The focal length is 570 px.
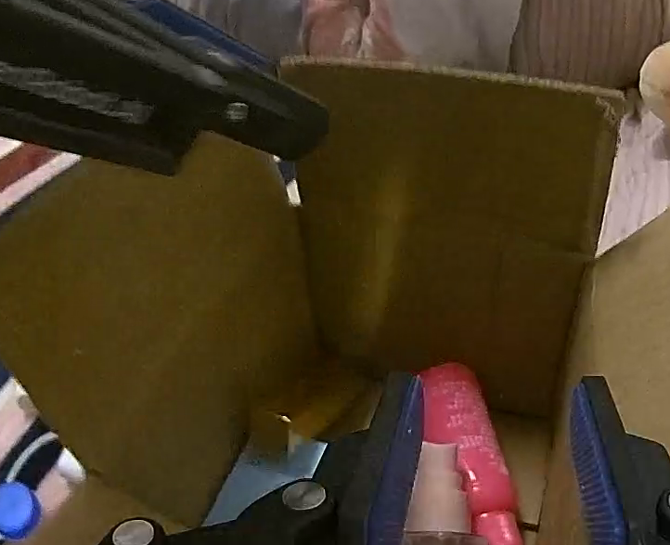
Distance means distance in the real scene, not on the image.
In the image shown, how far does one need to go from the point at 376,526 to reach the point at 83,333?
11.5cm

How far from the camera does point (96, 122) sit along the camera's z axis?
0.080m

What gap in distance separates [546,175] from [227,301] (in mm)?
132

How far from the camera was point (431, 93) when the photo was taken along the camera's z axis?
0.643 feet

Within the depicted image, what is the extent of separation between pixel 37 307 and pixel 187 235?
7.0cm

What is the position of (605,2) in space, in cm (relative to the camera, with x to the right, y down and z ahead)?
(25.6, -27.2, 47.6)

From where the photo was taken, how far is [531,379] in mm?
259

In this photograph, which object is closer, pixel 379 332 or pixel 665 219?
pixel 665 219

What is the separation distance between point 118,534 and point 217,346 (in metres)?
0.149

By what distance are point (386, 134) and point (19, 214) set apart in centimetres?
13.6

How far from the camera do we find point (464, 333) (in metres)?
0.259

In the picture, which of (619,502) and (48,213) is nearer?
(619,502)

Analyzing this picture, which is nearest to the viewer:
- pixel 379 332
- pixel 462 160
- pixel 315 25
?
pixel 462 160

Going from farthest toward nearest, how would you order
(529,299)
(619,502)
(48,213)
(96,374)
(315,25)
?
(315,25), (529,299), (96,374), (48,213), (619,502)

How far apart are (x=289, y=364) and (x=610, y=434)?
206 mm

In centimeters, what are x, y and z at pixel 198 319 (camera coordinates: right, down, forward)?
(-5.2, 1.8, 21.2)

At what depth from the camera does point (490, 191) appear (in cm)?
21.0

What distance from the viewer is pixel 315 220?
0.257m

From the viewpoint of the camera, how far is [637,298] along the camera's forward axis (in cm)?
16.3

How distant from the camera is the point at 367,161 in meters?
0.226

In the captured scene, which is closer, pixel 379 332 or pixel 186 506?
pixel 186 506

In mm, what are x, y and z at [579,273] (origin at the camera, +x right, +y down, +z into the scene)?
(97, 1, 215)

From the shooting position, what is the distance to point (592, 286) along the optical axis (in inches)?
7.65
